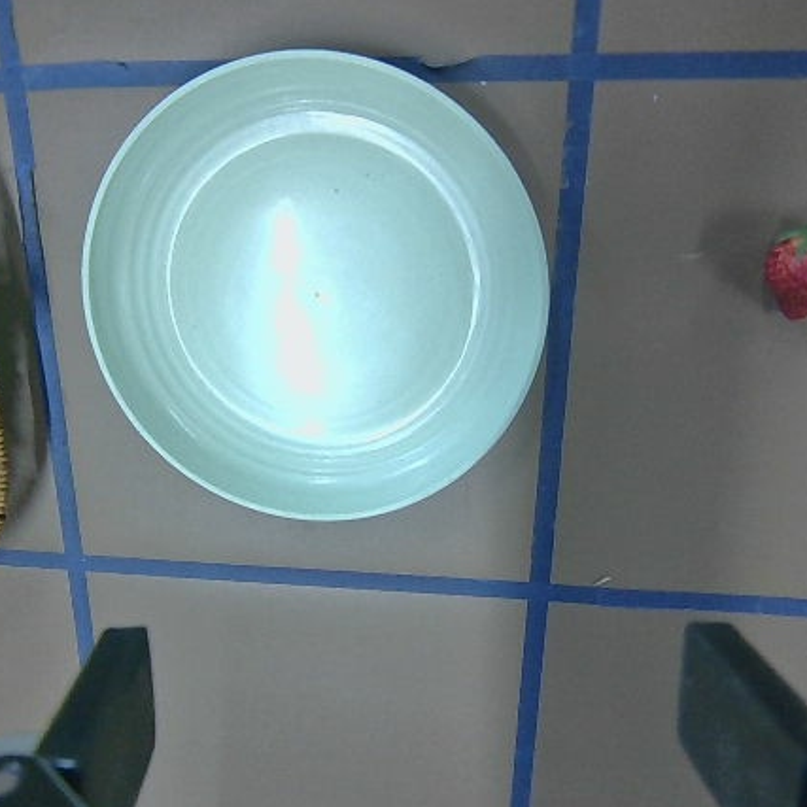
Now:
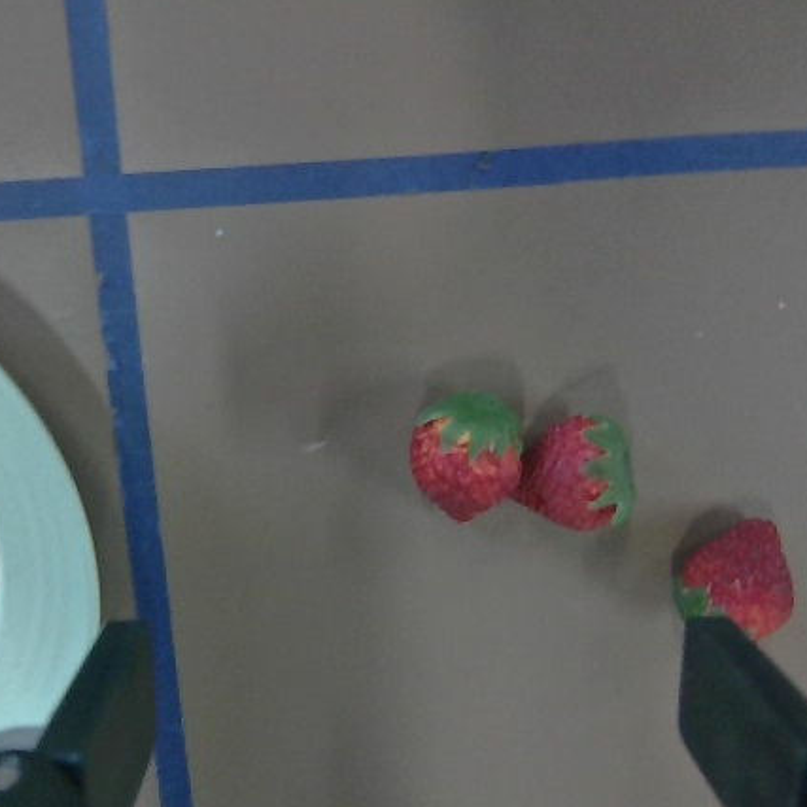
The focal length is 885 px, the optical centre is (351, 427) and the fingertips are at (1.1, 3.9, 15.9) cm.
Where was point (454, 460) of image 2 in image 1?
[805, 265]
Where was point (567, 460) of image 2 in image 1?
out of view
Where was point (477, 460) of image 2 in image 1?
out of view
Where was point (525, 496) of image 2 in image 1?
out of view
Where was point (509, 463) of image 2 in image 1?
out of view
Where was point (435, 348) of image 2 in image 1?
[794, 193]
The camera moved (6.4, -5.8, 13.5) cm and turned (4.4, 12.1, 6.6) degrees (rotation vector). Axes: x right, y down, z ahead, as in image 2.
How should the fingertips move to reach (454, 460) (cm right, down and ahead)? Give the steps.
Same point in image 1: (805, 265)
Lens distortion: small
Without the rotation = (805, 265) rotated by (-4.4, -12.1, -6.6) degrees = (570, 308)
Disparity in y = 308 − 460 = -152 px
Pixels from centre = 308 − 427 = -119 px
Depth = (focal length × move down − pixels from centre × move ahead) ÷ disparity = (885 × (-5.8) − (-119) × 13.5) ÷ (-152) = (-5133 − (-1606.5)) ÷ (-152) = -3526.5 ÷ (-152) = 23.2 cm
Right of the camera = (x − centre x) × depth ÷ focal length = (454 − 351) × 23.2 ÷ 885 = 2.7 cm
Down from the camera = (y − centre y) × depth ÷ focal length = (460 − 427) × 23.2 ÷ 885 = 0.9 cm
From the fingertips = (right, down, depth) − fingertips = (2.7, 0.9, 23.2) − (1.1, 3.9, 15.9) = (1.6, -3.0, 7.3) cm
Would closing now pinch that exact spot? no
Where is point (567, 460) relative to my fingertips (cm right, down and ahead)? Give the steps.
Same point in image 1: out of view, so can't triangulate
Depth by eye ≈ 23.7 cm
Right of the camera = (x − centre x) × depth ÷ focal length = (567 − 351) × 23.7 ÷ 885 = 5.8 cm
Down from the camera = (y − centre y) × depth ÷ focal length = (460 − 427) × 23.7 ÷ 885 = 0.9 cm
From the fingertips = (right, down, depth) − fingertips = (5.8, 0.9, 23.7) − (1.1, 3.9, 15.9) = (4.7, -3.0, 7.8) cm
Would closing now pinch that exact spot? no
